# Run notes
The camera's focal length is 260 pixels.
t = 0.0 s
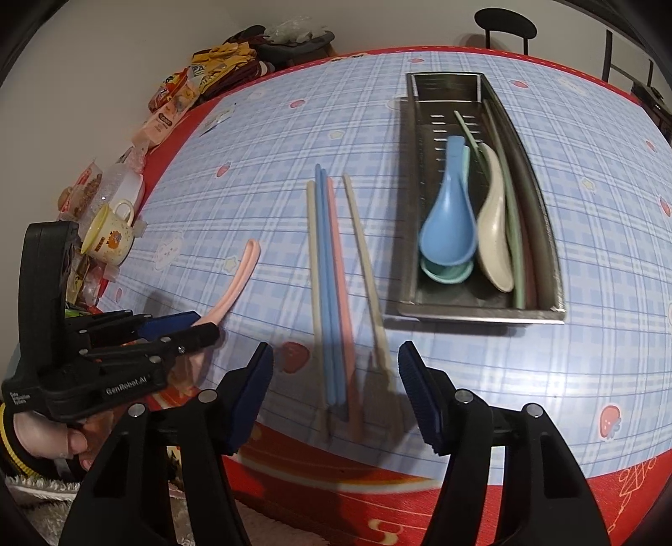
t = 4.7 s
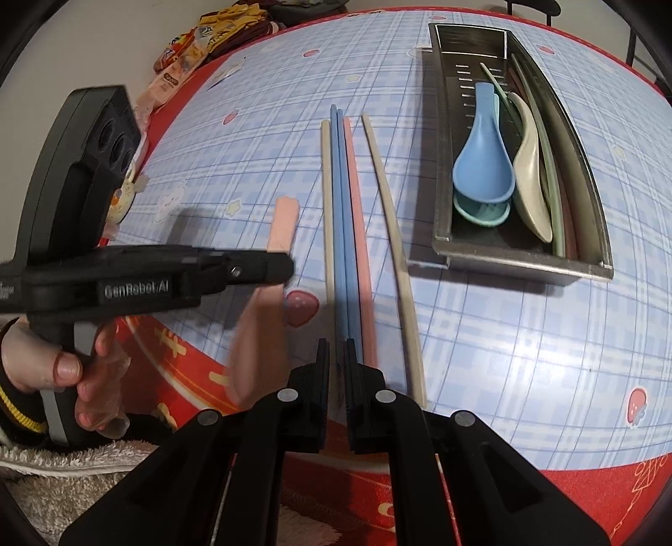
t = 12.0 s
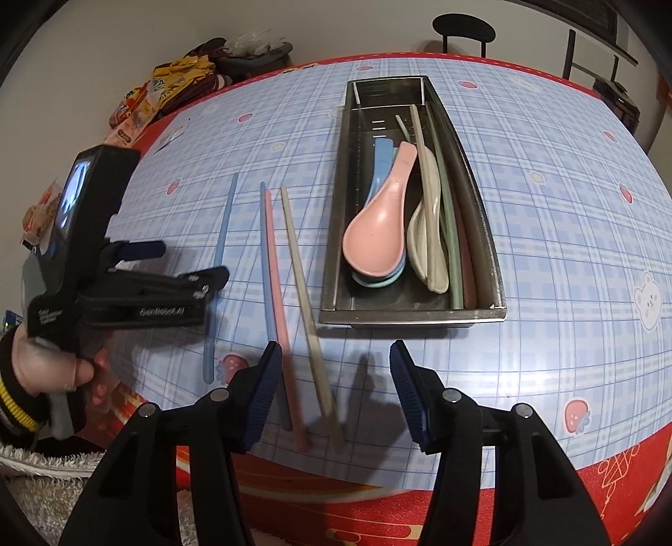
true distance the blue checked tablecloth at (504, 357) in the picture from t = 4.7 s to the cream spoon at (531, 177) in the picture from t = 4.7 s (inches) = 4
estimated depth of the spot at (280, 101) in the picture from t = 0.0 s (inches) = 15
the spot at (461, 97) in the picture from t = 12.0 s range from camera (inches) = 10
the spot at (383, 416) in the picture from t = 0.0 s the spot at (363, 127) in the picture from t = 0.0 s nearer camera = spot at (383, 416) in the picture from t = 0.0 s
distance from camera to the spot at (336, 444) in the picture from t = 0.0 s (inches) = 6
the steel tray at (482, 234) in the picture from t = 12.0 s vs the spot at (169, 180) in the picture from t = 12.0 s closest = steel tray at (482, 234) in the picture from t = 12.0 s
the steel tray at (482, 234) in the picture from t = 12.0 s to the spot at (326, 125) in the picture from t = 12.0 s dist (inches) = 9
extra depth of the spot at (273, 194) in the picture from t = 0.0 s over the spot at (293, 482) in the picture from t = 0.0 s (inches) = 5
